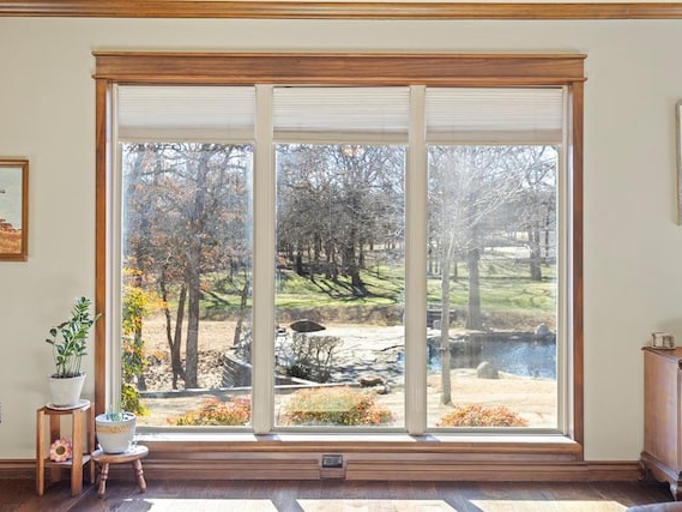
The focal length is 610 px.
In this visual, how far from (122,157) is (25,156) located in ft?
1.66

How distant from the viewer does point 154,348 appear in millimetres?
3484

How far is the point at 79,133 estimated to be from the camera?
3374 mm

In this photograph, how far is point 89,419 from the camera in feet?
10.9

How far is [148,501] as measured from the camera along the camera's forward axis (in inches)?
120

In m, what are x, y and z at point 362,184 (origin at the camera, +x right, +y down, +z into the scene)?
(0.12, -0.40, 3.45)

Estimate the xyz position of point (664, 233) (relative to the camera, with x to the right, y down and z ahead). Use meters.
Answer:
(1.77, -0.12, 3.34)

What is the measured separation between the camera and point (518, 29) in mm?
3351

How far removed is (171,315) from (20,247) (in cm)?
88

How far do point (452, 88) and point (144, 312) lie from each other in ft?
7.00

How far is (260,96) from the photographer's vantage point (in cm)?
340

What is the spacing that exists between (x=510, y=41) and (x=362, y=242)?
137 centimetres

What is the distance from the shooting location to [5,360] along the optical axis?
11.1ft

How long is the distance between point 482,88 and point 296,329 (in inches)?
66.8

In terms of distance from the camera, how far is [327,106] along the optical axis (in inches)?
134

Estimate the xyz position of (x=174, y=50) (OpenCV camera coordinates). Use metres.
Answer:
(-0.91, -1.12, 3.36)

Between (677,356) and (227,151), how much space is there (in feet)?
8.40

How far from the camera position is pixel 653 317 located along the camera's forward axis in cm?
333
